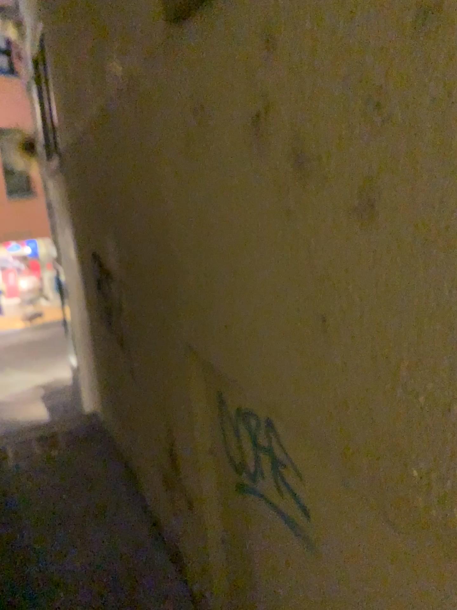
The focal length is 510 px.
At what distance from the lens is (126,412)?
408 centimetres

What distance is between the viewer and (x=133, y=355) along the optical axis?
3395mm

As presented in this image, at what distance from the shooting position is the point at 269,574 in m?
1.96

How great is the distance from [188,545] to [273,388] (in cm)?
176

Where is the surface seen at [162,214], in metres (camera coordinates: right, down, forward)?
(-0.28, -0.35, 2.16)

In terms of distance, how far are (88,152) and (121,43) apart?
1.44 m

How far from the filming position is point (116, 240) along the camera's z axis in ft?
10.4

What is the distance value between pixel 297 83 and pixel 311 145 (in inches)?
5.4

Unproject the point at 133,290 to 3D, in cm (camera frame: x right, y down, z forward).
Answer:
(-54, -4, 297)

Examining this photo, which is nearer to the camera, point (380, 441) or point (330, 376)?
point (380, 441)

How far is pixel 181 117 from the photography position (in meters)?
1.76

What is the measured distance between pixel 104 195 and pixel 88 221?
1.02 metres

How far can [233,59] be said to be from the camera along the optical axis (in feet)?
4.41

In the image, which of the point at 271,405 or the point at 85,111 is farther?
the point at 85,111

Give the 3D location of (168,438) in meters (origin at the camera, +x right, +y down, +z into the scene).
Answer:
(-0.33, 0.79, 2.90)

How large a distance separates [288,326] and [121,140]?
5.41 ft

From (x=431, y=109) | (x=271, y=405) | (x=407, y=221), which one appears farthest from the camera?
(x=271, y=405)

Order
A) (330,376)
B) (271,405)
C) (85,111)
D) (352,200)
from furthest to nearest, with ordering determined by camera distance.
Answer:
(85,111)
(271,405)
(330,376)
(352,200)

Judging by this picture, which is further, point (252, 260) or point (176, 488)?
point (176, 488)

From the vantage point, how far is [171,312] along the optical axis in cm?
231

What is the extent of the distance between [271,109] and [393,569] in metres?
1.10

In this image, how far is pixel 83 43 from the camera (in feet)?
10.3

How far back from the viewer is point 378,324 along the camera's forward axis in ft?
3.21
